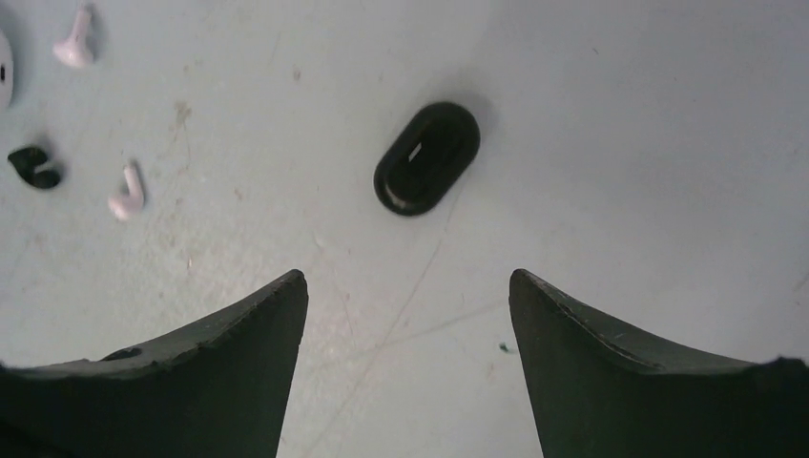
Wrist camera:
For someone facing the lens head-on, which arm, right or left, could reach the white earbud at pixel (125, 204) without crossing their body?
right
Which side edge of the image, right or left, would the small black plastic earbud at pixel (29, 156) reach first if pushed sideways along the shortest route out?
left
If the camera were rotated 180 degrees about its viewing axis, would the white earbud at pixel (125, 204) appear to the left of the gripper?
no
